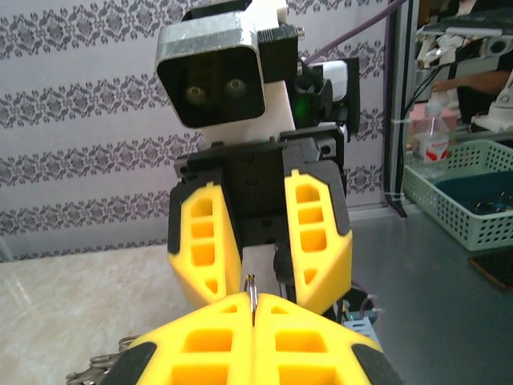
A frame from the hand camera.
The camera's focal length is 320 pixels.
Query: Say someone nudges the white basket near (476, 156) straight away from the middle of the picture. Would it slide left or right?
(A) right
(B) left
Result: (A) right
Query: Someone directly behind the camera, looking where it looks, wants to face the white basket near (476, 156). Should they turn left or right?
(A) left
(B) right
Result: (B) right
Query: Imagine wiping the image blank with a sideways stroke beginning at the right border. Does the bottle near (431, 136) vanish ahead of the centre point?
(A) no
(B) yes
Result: (B) yes
